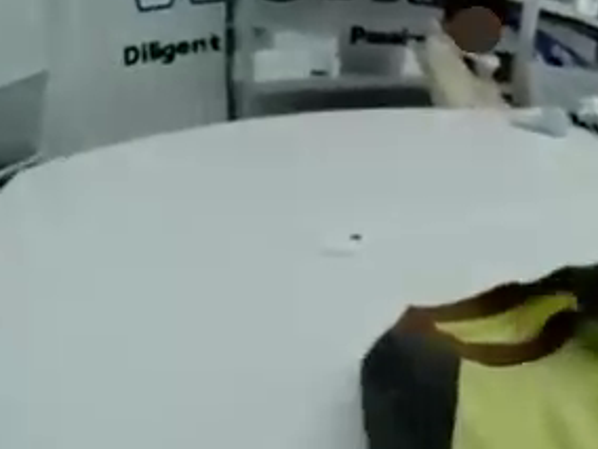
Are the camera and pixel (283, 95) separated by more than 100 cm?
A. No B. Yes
B
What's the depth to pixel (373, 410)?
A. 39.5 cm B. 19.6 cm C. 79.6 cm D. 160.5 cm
B
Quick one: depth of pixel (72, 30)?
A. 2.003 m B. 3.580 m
A
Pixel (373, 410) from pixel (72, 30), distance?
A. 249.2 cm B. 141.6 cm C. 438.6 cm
A
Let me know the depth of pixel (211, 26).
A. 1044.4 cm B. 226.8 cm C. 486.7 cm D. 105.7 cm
B
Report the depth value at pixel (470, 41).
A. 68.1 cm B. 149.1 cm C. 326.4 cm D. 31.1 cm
B
